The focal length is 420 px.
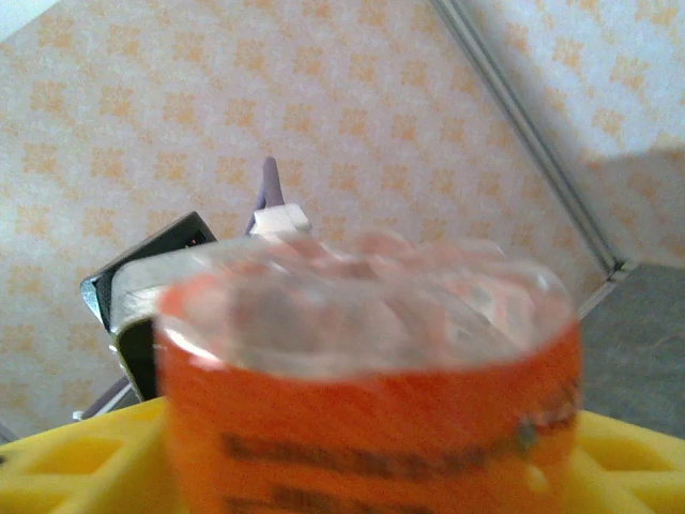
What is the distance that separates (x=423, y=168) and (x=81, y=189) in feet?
1.84

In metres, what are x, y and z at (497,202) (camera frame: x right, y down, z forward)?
(0.285, -0.096, 0.793)

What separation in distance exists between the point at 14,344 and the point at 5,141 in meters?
0.31

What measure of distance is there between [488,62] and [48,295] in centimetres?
82.7

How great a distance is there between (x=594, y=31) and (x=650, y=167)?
0.22 m

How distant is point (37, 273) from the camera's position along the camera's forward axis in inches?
25.37

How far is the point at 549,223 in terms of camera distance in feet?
2.69

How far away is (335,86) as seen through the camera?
705 millimetres

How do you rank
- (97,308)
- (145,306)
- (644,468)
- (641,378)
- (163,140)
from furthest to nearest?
(163,140) → (641,378) → (97,308) → (145,306) → (644,468)

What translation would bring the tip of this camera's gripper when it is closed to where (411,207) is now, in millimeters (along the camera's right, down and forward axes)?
(117, -119, 665)

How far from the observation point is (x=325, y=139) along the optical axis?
712mm

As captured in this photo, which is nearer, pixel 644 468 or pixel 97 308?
pixel 644 468

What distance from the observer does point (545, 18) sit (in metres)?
0.61

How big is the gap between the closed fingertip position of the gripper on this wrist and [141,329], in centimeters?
12.4

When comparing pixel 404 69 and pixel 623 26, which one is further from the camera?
pixel 404 69

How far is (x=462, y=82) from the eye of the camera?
75.1 cm

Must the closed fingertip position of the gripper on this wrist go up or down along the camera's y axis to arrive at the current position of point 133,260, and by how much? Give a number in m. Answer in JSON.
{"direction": "up", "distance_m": 0.032}

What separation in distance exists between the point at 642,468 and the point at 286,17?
75.3 cm

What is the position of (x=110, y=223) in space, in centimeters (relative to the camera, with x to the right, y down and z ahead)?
(-37.3, -4.8, 65.7)

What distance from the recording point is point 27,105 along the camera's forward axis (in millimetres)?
616

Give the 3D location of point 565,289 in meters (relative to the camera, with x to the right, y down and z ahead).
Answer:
(0.445, 0.074, 0.846)

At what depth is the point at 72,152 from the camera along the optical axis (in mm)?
635

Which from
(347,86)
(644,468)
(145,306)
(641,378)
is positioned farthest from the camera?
(347,86)

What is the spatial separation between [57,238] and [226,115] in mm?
325

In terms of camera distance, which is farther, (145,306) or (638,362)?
(638,362)

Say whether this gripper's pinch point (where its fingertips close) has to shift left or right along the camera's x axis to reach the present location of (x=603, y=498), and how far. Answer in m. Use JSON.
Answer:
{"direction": "right", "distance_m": 0.034}

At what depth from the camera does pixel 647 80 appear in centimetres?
54.5
